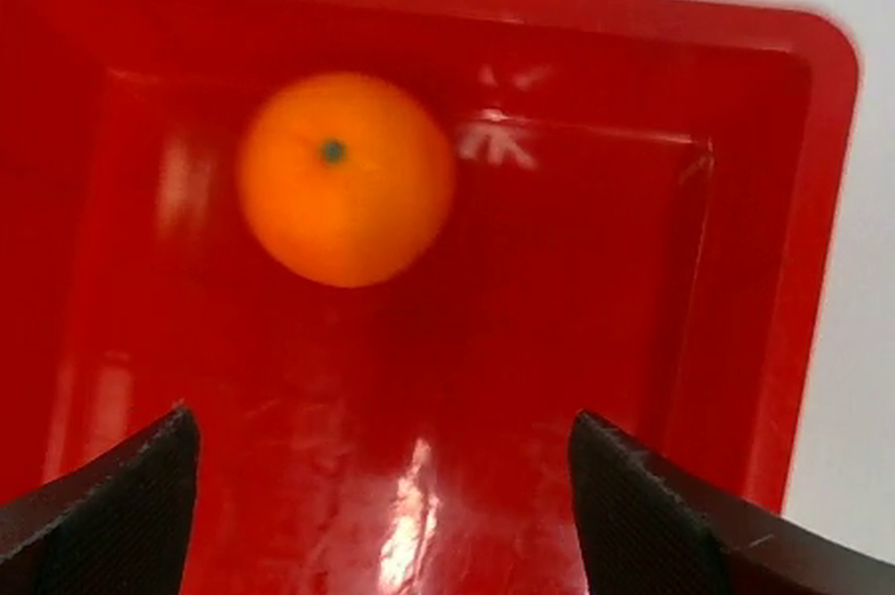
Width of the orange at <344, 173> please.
About 74 mm.
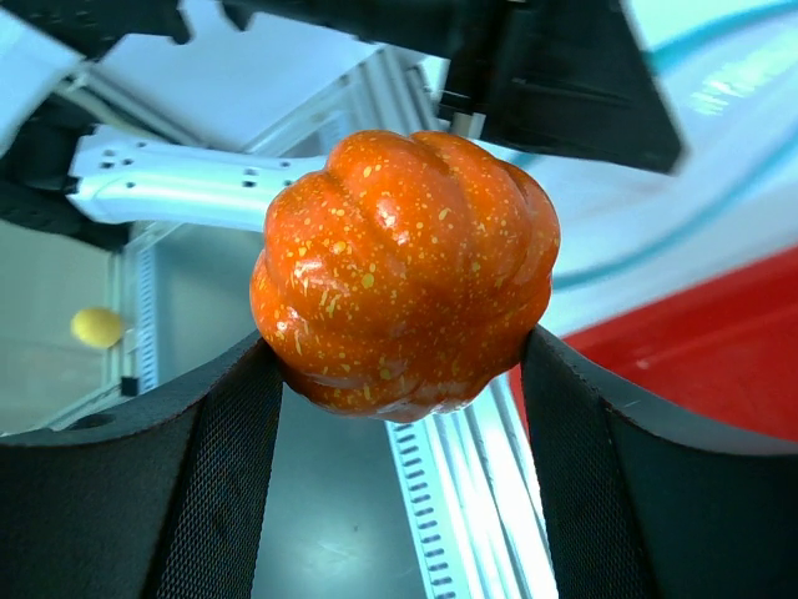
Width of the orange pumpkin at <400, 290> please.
About 76 mm.
